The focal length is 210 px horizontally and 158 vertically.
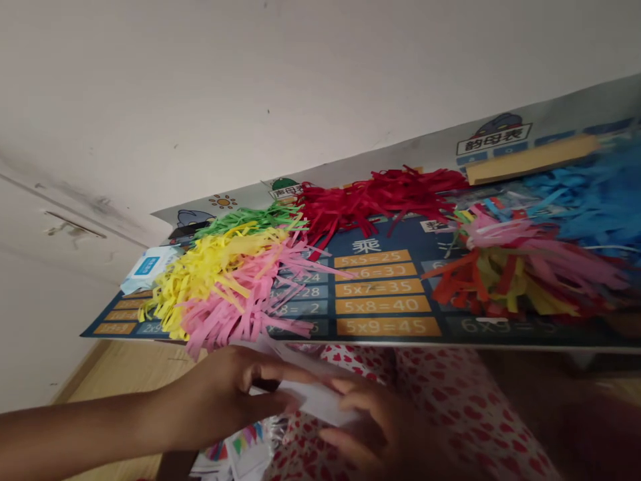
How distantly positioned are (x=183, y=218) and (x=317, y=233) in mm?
562

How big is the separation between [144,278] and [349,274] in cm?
53.8

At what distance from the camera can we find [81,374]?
1.298 meters

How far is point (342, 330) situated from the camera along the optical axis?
0.325m

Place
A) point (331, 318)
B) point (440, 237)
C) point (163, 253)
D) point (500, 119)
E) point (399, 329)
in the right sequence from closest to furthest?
point (399, 329) → point (331, 318) → point (440, 237) → point (500, 119) → point (163, 253)

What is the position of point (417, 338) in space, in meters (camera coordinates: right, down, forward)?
(0.127, 0.173, 0.293)

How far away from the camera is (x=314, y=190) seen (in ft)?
1.940

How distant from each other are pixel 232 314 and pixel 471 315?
0.375 m

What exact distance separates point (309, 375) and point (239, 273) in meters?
0.292

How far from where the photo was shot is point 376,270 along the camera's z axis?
389mm

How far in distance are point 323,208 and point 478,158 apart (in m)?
0.386

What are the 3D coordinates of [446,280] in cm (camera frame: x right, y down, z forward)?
(18.2, 7.7, 32.6)

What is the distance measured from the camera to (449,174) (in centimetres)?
52.1

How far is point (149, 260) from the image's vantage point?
0.571 m

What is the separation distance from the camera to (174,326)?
0.404 metres

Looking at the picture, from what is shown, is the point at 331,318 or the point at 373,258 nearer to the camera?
the point at 331,318

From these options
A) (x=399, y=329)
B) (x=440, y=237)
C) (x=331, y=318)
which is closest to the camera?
(x=399, y=329)

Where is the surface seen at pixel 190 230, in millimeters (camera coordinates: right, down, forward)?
(-525, -54, 800)

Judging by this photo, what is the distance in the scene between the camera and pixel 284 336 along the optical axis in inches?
13.28

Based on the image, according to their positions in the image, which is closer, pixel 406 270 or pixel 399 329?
pixel 399 329

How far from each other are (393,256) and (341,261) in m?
0.097

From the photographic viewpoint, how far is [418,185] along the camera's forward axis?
504 millimetres
